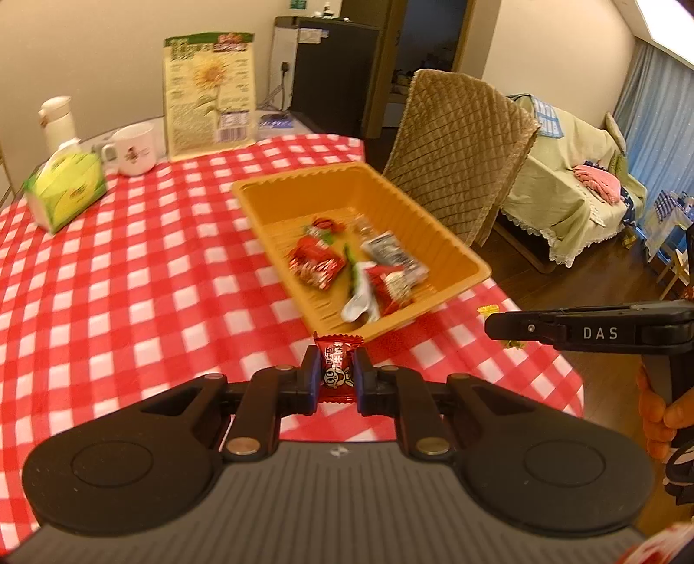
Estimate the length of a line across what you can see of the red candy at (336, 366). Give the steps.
Real span ≈ 3.0 cm
Endpoints: (334, 402), (338, 334)
Apparent span = √((338 − 334)² + (402 − 334)²) = 68 px
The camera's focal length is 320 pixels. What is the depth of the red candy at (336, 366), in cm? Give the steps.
Distance from the camera = focal length × real span ÷ apparent span = 320 × 3.0 ÷ 68 = 14.1 cm
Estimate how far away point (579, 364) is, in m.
1.24
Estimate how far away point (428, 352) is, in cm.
33.4
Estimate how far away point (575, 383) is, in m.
0.32
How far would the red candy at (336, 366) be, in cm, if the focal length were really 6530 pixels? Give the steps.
Distance from the camera = focal length × real span ÷ apparent span = 6530 × 3.0 ÷ 68 = 288.1 cm
